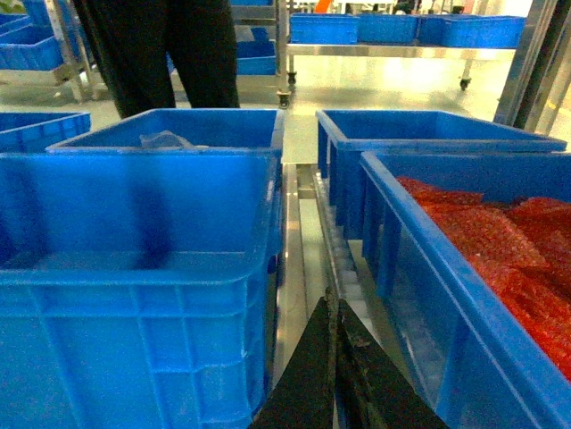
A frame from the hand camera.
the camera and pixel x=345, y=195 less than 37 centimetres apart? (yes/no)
No
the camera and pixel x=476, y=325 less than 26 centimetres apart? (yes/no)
Yes
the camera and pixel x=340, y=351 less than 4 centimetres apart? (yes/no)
No
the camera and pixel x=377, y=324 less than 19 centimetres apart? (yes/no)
No
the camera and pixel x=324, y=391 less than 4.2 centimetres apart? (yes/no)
No
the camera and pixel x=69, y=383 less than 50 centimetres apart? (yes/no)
Yes
